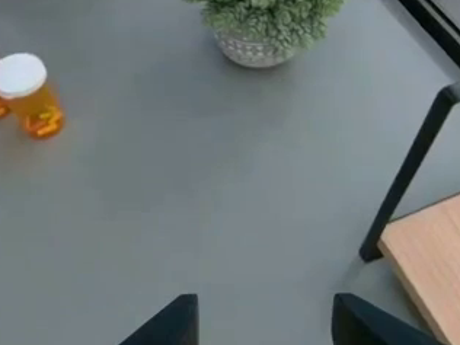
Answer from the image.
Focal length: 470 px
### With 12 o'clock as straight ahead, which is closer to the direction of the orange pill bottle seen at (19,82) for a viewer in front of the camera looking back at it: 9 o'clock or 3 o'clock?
3 o'clock

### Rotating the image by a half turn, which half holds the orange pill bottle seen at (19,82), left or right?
right

